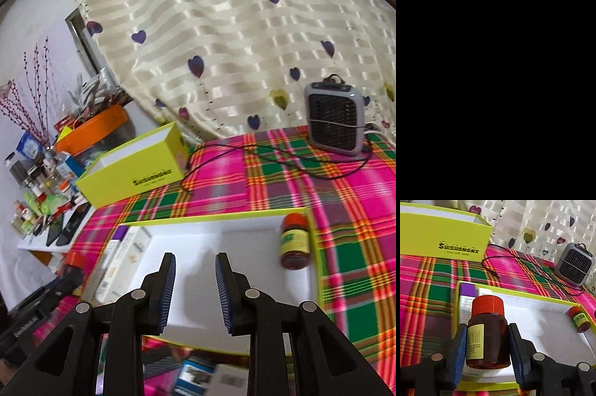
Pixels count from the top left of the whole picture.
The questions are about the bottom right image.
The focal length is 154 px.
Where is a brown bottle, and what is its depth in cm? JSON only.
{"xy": [488, 344], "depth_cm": 9.9}
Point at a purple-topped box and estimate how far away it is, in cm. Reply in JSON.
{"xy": [467, 292], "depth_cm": 20.9}
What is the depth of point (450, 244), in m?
0.326
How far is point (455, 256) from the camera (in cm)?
34.8
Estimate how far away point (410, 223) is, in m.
0.263
